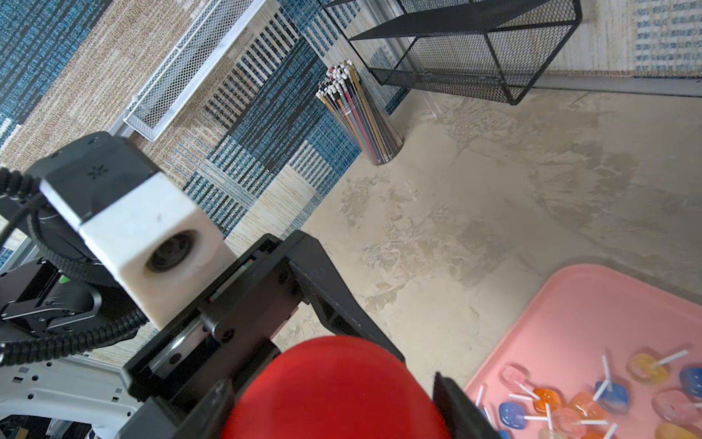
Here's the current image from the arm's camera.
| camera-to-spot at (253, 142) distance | 67 centimeters |
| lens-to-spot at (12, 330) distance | 20 centimeters |
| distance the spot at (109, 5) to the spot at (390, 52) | 53 centimeters |
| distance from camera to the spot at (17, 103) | 47 centimeters |
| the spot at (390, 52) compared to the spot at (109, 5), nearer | the spot at (109, 5) |
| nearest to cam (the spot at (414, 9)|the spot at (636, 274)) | the spot at (636, 274) |
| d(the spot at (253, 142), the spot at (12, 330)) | 53 centimeters |
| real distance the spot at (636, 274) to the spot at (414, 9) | 56 centimeters |
